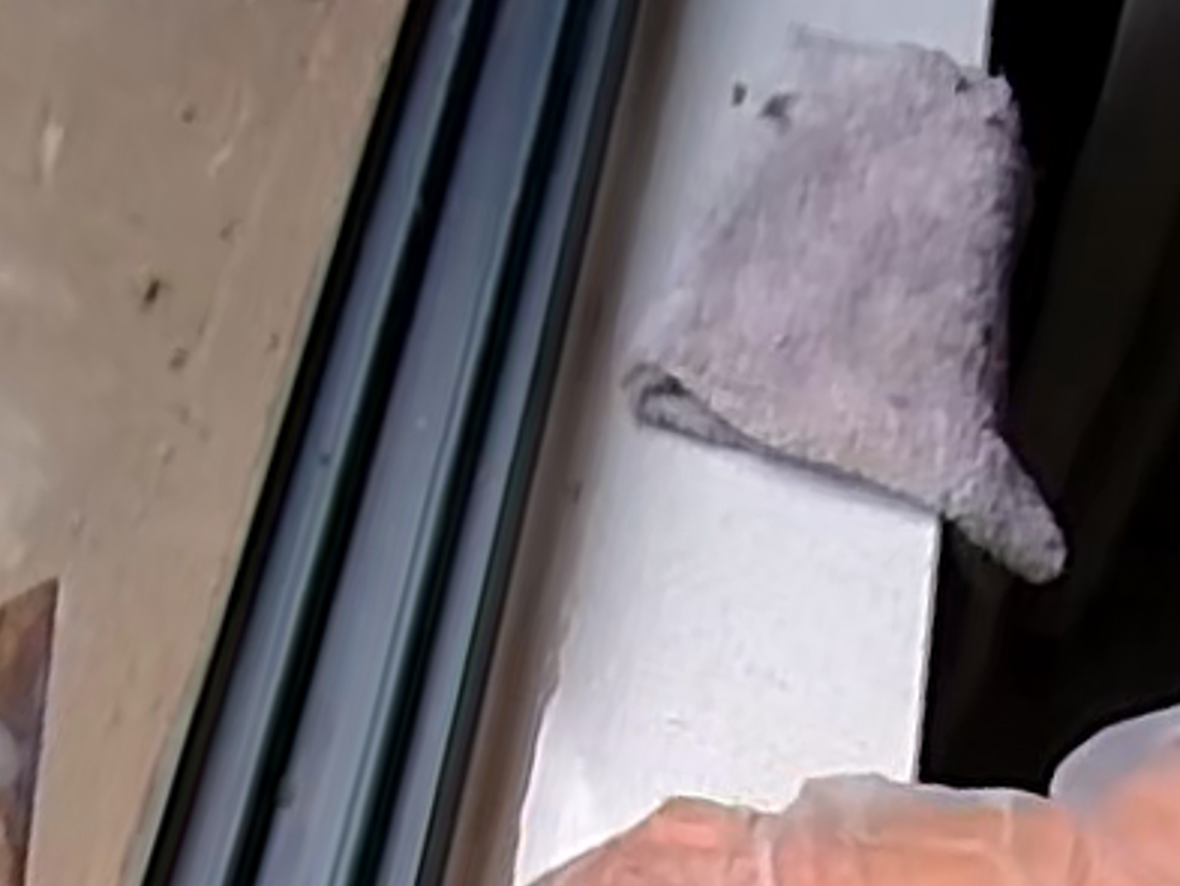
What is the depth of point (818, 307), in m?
0.523
